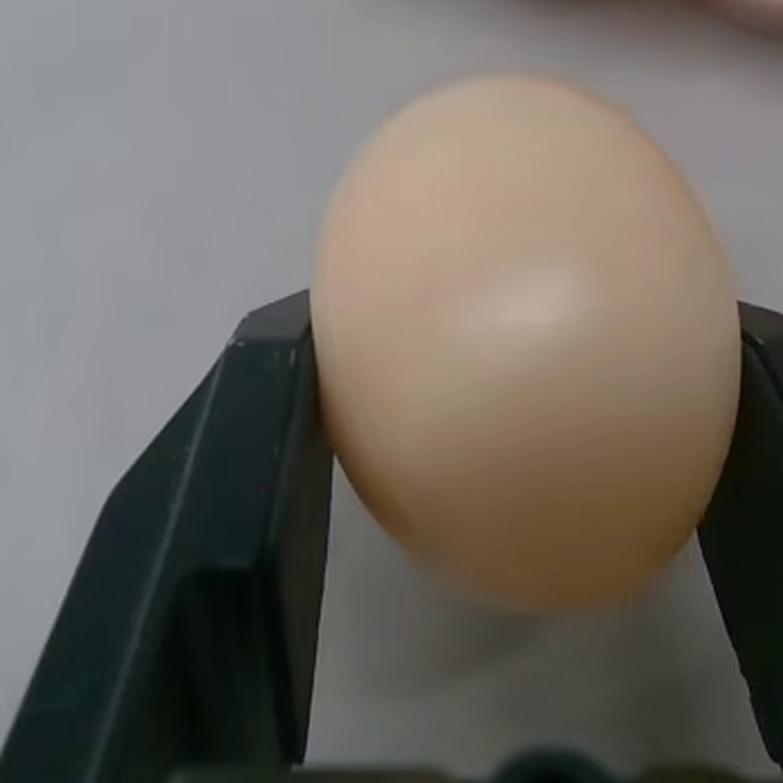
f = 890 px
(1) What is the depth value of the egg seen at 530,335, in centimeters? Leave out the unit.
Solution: 6.9
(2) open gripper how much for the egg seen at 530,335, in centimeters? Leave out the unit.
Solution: 3.6
